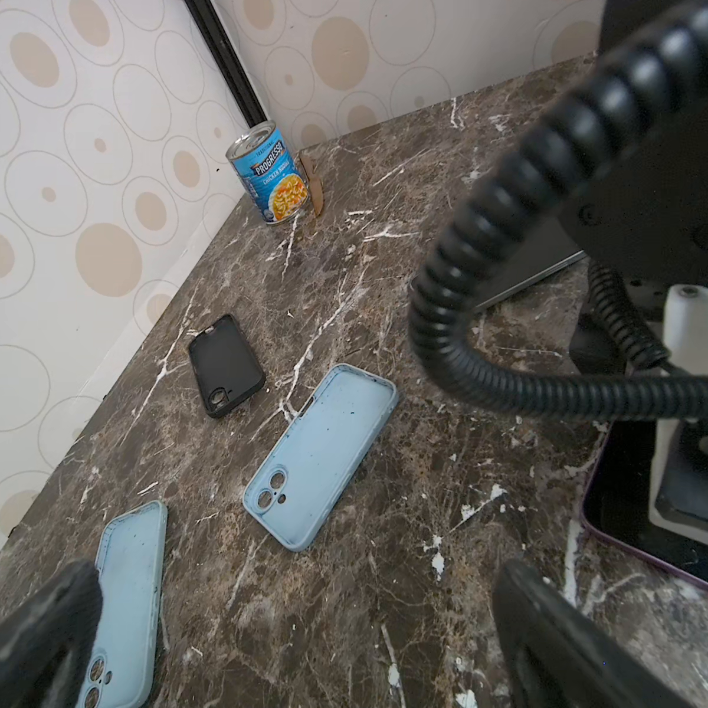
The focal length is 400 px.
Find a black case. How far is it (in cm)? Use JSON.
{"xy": [225, 364], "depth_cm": 46.7}
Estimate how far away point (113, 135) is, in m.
0.607
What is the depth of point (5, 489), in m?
0.509
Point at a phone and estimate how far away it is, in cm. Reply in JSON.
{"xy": [615, 505], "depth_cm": 22.2}
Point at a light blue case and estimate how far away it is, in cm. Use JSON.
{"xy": [304, 475], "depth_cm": 32.8}
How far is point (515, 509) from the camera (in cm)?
24.5
